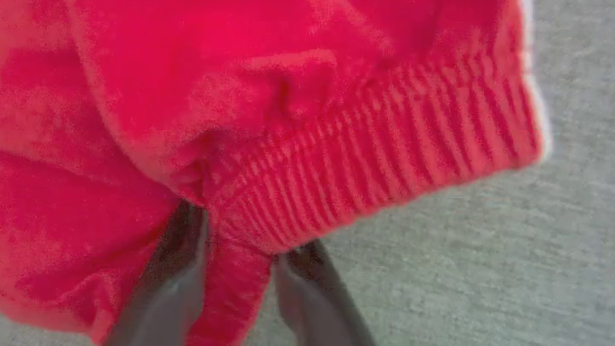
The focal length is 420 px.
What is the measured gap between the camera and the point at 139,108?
0.278 ft

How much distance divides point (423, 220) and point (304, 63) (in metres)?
0.04

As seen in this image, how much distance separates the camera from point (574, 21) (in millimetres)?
99

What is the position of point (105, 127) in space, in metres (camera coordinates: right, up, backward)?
(-0.047, 0.010, -0.091)

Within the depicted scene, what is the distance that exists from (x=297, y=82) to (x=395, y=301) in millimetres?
54

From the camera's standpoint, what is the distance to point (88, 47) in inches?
3.27

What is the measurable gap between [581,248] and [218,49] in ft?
0.28

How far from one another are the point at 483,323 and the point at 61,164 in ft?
0.34

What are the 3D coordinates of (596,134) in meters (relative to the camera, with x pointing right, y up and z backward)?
(0.059, 0.008, -0.099)

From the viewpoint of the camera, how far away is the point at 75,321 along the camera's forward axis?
98 millimetres

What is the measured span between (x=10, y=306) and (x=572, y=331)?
5.12 inches

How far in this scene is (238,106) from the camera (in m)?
0.09

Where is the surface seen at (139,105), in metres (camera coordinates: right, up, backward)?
(-0.035, 0.014, -0.085)

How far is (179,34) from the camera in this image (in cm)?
8.6

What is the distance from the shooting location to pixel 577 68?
0.326 ft

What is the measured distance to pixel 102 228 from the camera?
0.312 ft

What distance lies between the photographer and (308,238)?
87 mm

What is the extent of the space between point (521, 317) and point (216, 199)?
0.229ft
